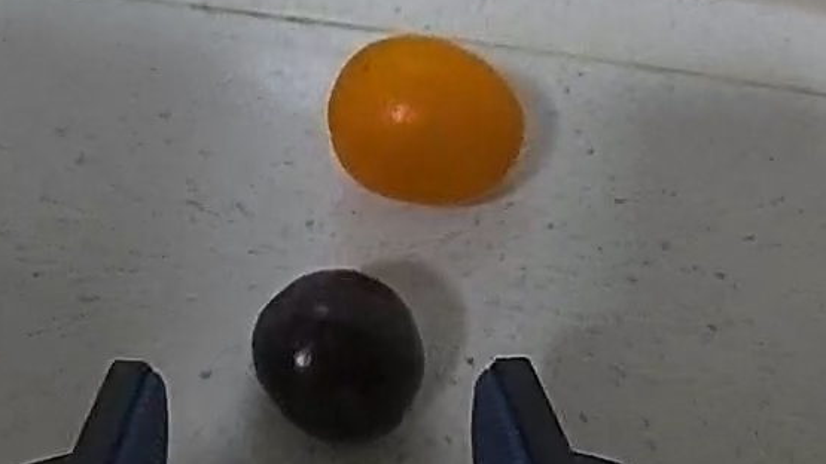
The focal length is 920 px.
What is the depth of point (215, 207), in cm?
17.6
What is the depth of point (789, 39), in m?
0.19
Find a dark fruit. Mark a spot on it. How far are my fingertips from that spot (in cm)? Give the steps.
Where the fingertips would meet: at (327, 389), depth ≈ 12.9 cm
Dark fruit: at (334, 345), depth ≈ 13.3 cm
Ahead = object depth - fingertip depth = 13.3 - 12.9 = 0.4 cm
Right of the fingertips ≈ 0.1 cm
Down from the fingertips ≈ -0.6 cm
Total distance = sqrt(ahead^2 + right^2 + down^2) = sqrt(0.4^2 + 0.1^2 + (-0.6)^2) = 0.7 cm
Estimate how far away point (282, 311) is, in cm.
13.8
